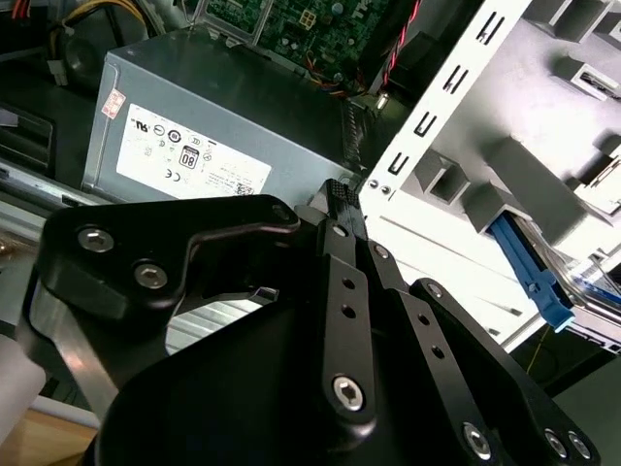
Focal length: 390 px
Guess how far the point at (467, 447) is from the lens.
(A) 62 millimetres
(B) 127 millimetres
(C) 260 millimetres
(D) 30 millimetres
(A) 62 millimetres
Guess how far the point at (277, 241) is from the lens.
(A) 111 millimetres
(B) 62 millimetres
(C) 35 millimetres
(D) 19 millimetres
(A) 111 millimetres
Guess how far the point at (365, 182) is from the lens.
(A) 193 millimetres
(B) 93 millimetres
(A) 193 millimetres
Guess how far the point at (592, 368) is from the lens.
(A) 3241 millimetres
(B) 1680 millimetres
(B) 1680 millimetres
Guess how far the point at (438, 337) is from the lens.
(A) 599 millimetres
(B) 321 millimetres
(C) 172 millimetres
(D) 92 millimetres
(D) 92 millimetres
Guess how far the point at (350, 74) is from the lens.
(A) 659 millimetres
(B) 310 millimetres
(B) 310 millimetres
